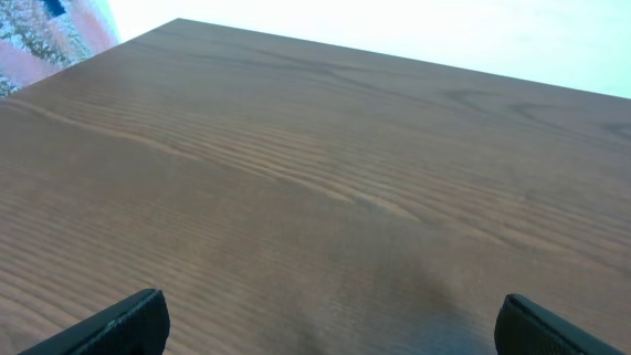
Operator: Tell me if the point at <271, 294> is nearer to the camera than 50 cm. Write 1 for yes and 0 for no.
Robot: 1
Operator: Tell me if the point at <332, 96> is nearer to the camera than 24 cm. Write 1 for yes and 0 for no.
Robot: 0
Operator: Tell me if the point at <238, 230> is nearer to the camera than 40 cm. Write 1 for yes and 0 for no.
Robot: 1
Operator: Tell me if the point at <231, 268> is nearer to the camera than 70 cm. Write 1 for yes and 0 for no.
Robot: 1
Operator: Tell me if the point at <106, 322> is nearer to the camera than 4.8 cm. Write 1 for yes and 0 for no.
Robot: 0
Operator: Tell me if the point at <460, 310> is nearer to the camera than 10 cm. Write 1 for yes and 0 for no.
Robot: 0
